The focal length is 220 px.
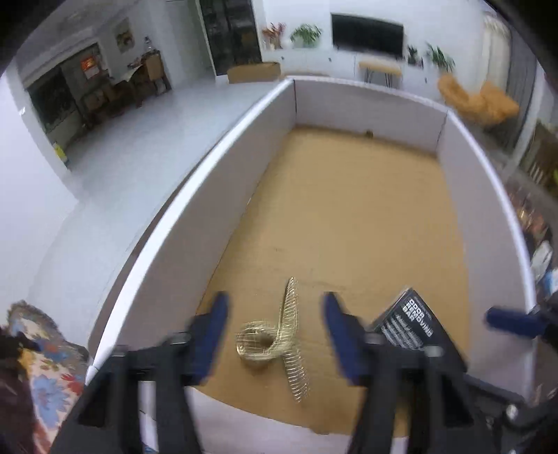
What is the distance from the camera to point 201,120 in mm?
1792

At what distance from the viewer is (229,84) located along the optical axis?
2344 mm

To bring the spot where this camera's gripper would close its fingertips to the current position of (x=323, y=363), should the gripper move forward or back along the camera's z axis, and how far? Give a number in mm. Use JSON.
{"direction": "forward", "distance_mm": 26}

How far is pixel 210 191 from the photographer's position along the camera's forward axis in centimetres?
18.5

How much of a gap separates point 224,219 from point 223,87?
3003 millimetres

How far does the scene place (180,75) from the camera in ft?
8.73

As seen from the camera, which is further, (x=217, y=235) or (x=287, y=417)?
(x=217, y=235)

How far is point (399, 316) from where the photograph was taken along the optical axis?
4.91 inches

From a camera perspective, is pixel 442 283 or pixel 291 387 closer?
pixel 291 387

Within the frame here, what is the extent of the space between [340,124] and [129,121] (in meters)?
3.47

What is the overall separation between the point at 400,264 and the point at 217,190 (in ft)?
0.66

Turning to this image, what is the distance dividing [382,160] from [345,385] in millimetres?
312

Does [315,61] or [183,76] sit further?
[183,76]

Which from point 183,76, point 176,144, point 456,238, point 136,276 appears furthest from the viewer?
point 183,76

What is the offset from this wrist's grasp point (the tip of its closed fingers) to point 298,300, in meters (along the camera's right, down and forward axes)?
(0.024, 0.019, 0.062)

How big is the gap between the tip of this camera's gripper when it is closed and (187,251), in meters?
0.09

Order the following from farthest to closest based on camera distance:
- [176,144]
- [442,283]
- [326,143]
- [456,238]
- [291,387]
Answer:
[176,144] > [326,143] > [456,238] > [442,283] > [291,387]

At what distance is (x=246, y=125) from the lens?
0.722ft

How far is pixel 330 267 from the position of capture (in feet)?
0.68

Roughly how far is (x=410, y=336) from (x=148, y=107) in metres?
3.94

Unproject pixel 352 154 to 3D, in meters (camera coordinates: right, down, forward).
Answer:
(0.126, -0.140, 0.305)

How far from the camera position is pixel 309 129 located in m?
0.36

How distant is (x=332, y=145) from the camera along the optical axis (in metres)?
0.32

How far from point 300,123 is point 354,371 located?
1.323 ft

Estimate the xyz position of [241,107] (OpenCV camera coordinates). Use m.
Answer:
(-0.313, -1.337, 1.809)

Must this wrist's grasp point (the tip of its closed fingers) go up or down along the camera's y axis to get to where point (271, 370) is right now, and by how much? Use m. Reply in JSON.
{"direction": "down", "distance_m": 0.073}

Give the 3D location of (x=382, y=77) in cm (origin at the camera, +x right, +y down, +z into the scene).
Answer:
(126.0, -190.4, 168.4)
